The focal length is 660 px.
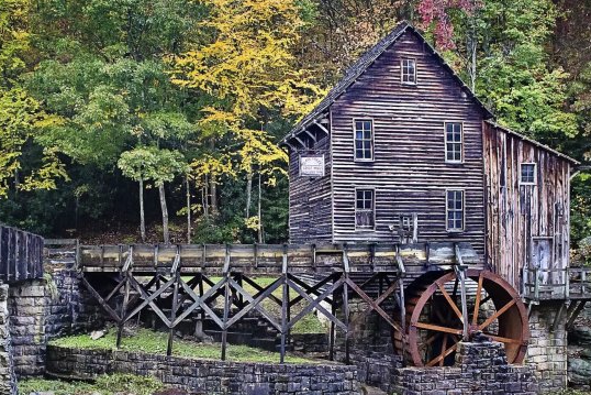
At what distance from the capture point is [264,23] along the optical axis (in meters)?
26.4

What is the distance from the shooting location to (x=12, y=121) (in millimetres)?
25806

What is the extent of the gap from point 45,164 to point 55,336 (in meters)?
10.9

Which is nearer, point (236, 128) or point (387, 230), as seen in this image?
point (387, 230)

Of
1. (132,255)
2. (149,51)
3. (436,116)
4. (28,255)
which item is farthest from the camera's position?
(149,51)

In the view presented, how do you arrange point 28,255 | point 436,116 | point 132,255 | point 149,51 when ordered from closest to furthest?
point 28,255 → point 132,255 → point 436,116 → point 149,51

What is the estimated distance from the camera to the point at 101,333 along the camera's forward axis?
1941cm

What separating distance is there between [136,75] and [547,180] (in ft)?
47.2

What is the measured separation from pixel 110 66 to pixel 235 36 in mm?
4847

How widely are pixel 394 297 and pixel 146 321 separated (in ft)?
26.3

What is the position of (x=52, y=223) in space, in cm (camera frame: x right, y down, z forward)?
(-1129, 122, 2994)

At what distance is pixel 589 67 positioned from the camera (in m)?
27.2

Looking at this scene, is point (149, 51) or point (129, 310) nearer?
point (129, 310)

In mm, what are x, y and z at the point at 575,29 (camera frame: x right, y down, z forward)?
(12222, -7354, 30215)

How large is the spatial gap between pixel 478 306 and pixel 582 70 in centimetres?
1405

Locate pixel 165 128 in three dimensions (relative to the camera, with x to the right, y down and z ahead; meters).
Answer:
(-4.81, -2.55, 24.23)

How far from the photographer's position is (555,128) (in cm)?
2647

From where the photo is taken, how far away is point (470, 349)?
1700 cm

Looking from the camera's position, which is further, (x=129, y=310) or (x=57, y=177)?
(x=57, y=177)

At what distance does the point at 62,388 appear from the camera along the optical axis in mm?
15732

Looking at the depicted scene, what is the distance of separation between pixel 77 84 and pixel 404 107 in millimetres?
12347

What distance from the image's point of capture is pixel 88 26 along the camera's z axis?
1044 inches

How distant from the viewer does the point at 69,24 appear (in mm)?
27881
